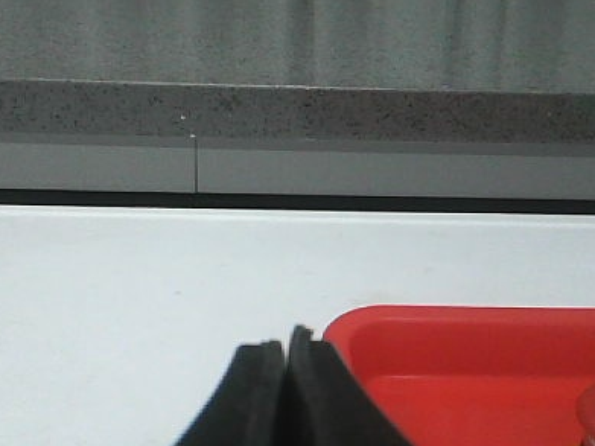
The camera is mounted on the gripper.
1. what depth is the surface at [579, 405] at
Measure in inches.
10.5 inches from the camera.
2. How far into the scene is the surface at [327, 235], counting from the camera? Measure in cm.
The depth is 53.0 centimeters.
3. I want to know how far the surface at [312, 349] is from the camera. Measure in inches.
It's about 4.6 inches away.
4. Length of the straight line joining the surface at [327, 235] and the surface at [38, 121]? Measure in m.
About 0.218 meters.
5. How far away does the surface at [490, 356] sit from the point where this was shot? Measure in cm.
The depth is 39.1 centimeters.
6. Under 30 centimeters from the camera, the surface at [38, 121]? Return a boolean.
False
